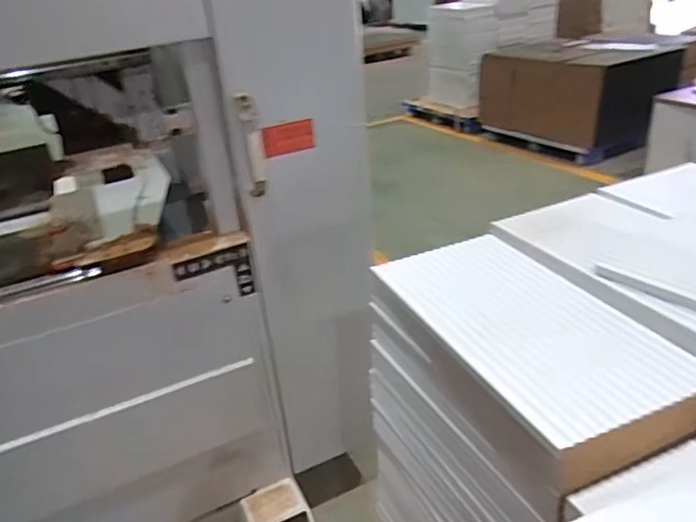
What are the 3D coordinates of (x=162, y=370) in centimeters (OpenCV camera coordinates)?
(-39.7, 23.3, 114.6)

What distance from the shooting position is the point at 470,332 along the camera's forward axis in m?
0.769

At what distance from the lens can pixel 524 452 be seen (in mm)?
661

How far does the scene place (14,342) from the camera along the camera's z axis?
0.970 meters

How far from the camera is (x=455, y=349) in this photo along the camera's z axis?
0.737 meters

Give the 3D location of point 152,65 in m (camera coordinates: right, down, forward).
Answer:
(-0.584, -0.584, 1.601)

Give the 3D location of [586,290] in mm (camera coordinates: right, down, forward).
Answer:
(352, 44, 841)

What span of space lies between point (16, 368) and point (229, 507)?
66.5cm

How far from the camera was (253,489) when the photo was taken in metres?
1.398

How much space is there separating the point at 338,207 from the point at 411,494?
0.602m

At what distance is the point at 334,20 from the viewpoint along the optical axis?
103.7 centimetres

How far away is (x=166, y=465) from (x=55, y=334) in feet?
1.354

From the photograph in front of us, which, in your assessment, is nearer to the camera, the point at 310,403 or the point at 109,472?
the point at 109,472

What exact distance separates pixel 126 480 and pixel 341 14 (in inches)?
42.34

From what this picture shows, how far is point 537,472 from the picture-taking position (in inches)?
25.66

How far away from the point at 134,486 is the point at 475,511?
779mm

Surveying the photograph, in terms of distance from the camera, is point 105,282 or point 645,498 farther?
point 105,282

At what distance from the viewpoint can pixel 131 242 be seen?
1033 mm

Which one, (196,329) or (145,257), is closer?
(145,257)

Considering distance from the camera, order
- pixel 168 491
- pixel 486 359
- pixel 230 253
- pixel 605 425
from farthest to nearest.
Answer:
pixel 168 491 > pixel 230 253 > pixel 486 359 > pixel 605 425

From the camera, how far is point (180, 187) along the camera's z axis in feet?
6.396

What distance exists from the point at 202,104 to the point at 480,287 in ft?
1.957

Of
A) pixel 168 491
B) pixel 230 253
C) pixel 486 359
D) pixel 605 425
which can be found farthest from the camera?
pixel 168 491
